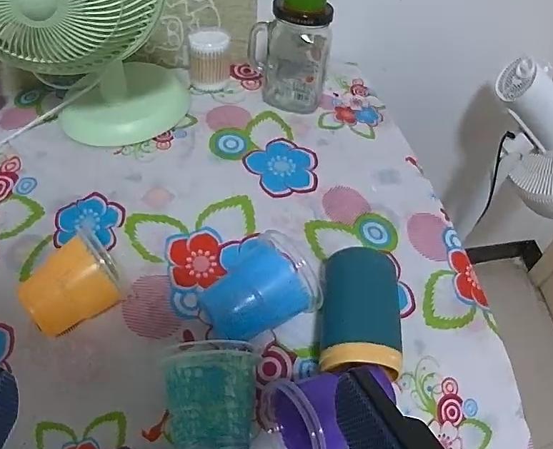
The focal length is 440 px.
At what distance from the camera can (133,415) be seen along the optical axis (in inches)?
12.10

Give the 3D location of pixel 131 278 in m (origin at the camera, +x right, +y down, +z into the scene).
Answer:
(-0.132, 0.049, 0.386)

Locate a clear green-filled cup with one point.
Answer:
[209,401]

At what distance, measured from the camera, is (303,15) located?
469 mm

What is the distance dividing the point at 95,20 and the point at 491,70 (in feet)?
2.401

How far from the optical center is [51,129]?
0.511 m

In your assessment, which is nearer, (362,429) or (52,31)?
(362,429)

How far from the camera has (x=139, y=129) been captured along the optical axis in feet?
1.646

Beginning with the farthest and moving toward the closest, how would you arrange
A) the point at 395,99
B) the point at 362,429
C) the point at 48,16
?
the point at 395,99 > the point at 48,16 > the point at 362,429

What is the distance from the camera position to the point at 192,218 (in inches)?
17.26

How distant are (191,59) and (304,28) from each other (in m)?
0.169

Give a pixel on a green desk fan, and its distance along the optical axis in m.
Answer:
[65,8], 0.316 m

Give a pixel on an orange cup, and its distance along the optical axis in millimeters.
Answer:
(68, 292), 314 millimeters

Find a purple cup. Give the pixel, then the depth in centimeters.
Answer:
(311, 430), 25.2 centimeters

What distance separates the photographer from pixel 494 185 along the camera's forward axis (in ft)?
2.467

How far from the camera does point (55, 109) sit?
501mm

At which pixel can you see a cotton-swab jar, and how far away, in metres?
(209, 58), 0.544 metres

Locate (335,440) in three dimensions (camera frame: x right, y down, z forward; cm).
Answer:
(4.3, 13.5, 25.7)

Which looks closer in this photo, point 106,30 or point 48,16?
point 48,16

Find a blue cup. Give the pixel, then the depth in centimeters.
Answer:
[258, 294], 32.8 centimeters

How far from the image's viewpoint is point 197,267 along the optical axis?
1.321ft

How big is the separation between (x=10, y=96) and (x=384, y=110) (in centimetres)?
55.0

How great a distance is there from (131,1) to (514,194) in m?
1.142
